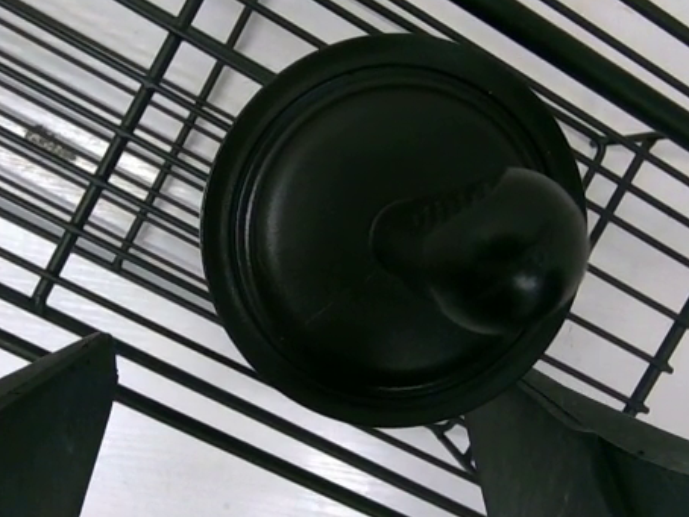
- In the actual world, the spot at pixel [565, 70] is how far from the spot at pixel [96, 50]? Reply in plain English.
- Approximately 27.6 cm.
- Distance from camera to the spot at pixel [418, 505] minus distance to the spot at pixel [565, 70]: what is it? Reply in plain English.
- Depth difference is 26.8 cm.
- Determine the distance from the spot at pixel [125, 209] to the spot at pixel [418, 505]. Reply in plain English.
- Close to 24.9 cm.
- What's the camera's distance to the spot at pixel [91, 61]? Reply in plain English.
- It's about 30.8 cm away.
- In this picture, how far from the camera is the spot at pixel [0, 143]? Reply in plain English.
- The depth is 30.2 cm.
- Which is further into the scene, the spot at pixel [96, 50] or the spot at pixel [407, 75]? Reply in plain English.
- It's the spot at pixel [96, 50].
